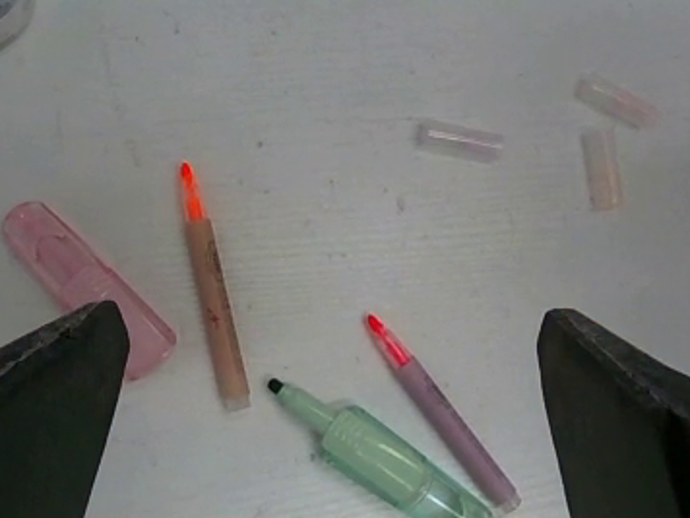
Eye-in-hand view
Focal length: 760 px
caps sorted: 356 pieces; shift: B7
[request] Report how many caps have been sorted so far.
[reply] 356 pieces
[request] find the forward offset of the red-tipped pen @ (442,412) from the fingertips along the tool axis
[reply] 0.070 meters forward.
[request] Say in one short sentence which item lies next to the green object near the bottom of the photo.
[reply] The purple pen with a red tip lies next to the green marker.
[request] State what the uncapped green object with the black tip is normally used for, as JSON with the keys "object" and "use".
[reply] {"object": "green marker", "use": "writing or marking"}
[request] Which way is the green marker @ (380,449) from the gripper, left or right?
[reply] Easy: right.
[request] In the direction the gripper is pointing, how far off is the green marker @ (380,449)?
[reply] Still 0.052 meters.
[request] How far into the scene is the orange-tipped pen @ (212,291), counting from the camera?
[reply] It's roughly 0.317 meters from the lens.
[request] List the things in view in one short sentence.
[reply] There are two slim pens with bright orange-red tips, a green marker, a pink cap-like piece, and three small clear tube-like pieces on a white surface.
